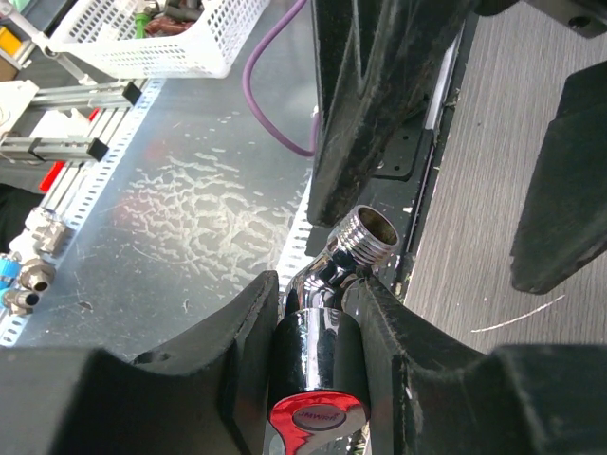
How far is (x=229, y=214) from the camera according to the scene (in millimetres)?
502

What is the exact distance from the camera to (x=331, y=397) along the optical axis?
0.109 m

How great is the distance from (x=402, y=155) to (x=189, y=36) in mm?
319

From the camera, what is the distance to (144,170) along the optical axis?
60.8cm

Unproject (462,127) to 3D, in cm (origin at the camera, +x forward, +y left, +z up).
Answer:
(43.4, -17.2, 10.8)

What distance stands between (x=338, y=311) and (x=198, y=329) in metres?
0.048

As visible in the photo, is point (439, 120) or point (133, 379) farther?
point (439, 120)

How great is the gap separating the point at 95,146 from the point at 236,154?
259 millimetres

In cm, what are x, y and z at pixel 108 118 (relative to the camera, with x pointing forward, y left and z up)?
(71.5, 33.0, 18.5)

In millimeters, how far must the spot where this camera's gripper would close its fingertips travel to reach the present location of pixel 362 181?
62

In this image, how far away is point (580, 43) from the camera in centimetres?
42.4

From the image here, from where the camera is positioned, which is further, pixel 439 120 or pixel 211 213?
pixel 211 213

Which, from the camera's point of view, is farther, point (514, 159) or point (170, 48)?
point (170, 48)

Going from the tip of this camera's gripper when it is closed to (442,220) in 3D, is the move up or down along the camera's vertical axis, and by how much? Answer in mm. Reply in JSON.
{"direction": "up", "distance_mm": 27}

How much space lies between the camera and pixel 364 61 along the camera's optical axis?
3.68 inches

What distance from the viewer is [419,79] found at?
0.260 ft

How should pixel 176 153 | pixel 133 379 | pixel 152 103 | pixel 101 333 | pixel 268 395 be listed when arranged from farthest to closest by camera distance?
pixel 152 103 → pixel 176 153 → pixel 101 333 → pixel 268 395 → pixel 133 379

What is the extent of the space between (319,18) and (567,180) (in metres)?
0.087

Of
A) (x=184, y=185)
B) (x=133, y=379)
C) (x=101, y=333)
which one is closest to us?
(x=133, y=379)

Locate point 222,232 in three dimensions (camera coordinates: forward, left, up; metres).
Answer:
(0.492, 0.095, -0.006)

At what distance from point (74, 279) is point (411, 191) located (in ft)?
1.473

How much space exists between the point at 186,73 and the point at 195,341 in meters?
0.644

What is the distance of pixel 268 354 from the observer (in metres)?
0.126

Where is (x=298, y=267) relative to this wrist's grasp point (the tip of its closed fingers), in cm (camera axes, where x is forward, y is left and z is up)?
(28.1, 1.0, -2.2)

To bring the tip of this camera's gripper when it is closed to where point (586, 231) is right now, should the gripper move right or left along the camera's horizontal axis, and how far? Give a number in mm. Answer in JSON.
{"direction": "right", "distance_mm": 73}

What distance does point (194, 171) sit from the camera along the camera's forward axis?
564mm

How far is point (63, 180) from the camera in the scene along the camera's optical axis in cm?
67.8
